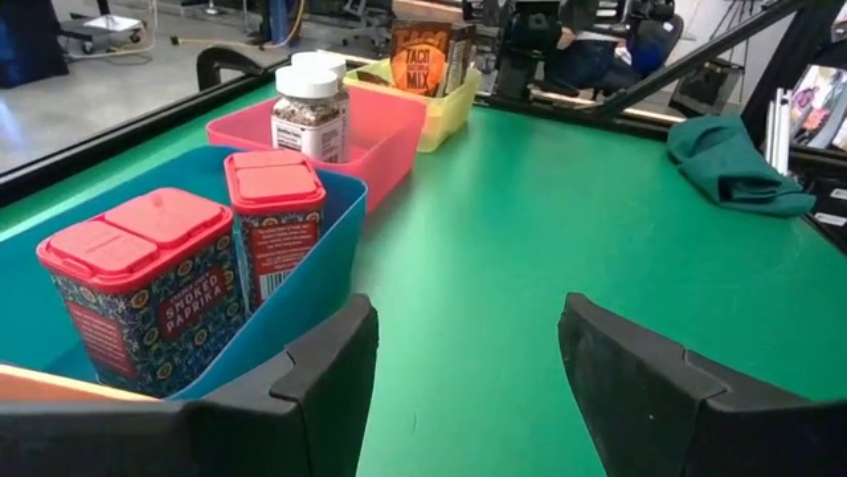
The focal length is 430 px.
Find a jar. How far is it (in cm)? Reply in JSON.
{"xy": [307, 126], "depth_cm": 33.8}
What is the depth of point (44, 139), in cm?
233.1
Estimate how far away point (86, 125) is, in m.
2.527
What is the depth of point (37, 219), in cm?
32.7
